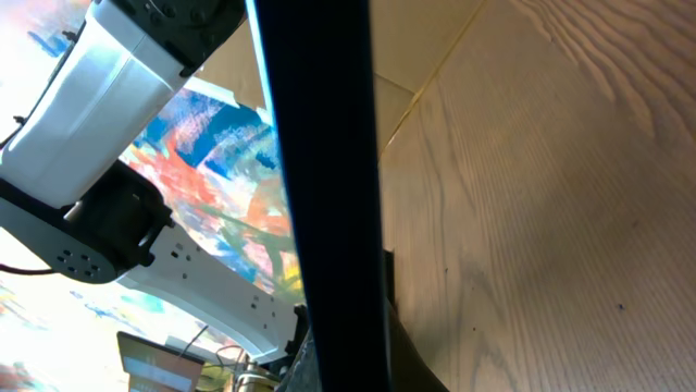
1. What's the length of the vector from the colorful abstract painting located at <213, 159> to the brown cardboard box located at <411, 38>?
61.3 cm
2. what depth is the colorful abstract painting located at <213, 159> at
98.8 cm
